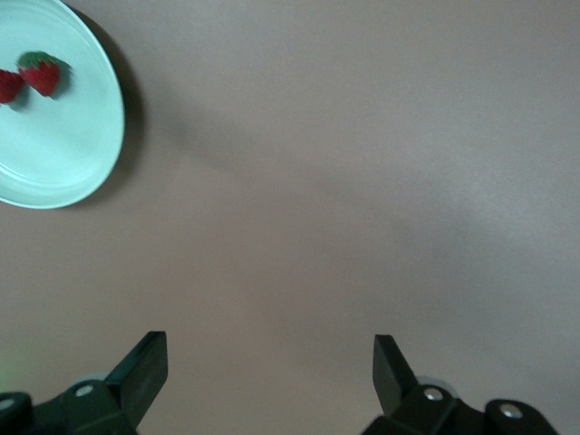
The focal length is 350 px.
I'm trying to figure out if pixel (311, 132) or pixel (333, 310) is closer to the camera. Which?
pixel (311, 132)
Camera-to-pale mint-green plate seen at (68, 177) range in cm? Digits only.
35.0
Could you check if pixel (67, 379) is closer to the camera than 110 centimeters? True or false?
True
